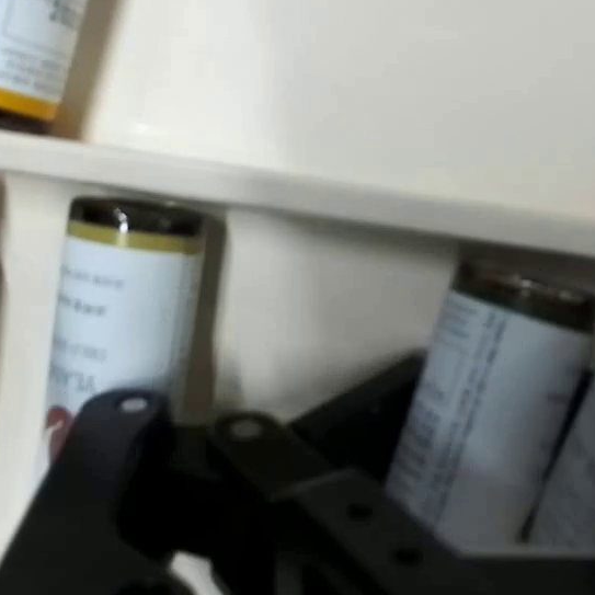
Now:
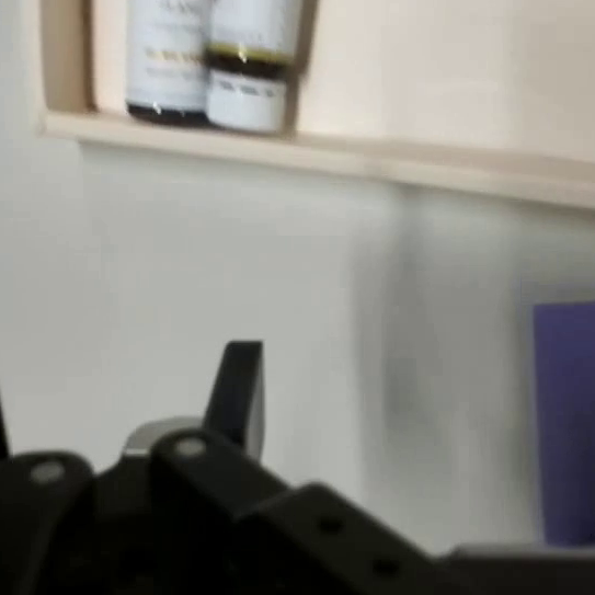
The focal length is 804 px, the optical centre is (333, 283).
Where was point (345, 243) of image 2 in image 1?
out of view
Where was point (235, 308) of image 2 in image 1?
out of view
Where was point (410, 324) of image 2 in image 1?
out of view
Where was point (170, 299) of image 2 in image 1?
out of view
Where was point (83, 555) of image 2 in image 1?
on the gripper
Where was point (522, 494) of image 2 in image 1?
out of view
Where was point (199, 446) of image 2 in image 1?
on the gripper
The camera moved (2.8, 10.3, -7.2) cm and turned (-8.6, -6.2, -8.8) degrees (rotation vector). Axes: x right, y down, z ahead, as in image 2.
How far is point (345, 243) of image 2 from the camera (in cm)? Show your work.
Same point in image 1: out of view, so can't triangulate
Estimated depth: about 25.2 cm
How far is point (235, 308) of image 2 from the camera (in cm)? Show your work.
Same point in image 1: out of view, so can't triangulate
Estimated depth: about 26.4 cm
